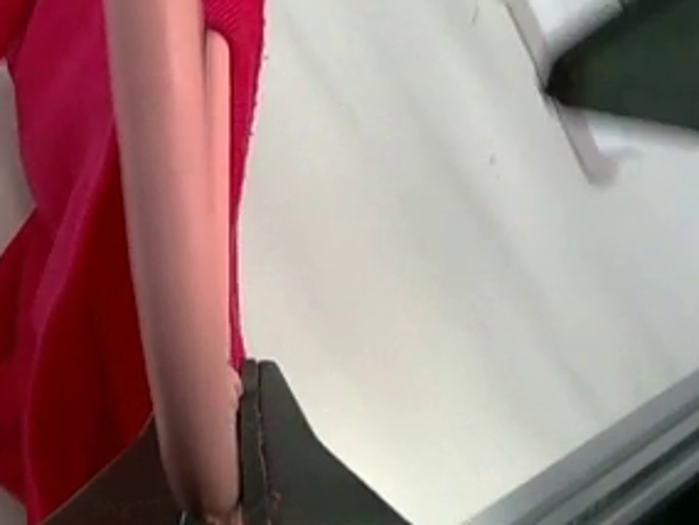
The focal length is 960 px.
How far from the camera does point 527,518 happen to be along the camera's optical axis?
0.557 m

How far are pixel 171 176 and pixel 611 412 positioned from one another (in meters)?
0.583

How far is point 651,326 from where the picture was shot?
0.678m

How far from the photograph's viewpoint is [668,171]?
2.506 ft

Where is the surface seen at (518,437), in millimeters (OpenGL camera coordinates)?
(97, -102, -576)

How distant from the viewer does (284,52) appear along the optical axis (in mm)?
604

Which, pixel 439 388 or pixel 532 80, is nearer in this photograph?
pixel 439 388

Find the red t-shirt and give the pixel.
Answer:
(60, 279)

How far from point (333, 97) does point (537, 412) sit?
0.758 ft

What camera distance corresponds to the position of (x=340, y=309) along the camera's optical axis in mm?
546

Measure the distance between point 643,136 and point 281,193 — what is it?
13.38 inches

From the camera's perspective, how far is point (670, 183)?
29.79 inches

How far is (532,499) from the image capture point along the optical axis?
0.565 m

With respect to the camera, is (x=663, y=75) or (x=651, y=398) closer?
(x=663, y=75)

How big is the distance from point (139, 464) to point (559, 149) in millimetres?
638

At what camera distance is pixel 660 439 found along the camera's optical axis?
0.638 metres

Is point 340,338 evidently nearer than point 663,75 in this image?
No

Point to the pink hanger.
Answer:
[156,85]

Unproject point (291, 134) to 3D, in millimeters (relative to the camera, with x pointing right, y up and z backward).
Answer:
(-36, 77, -580)
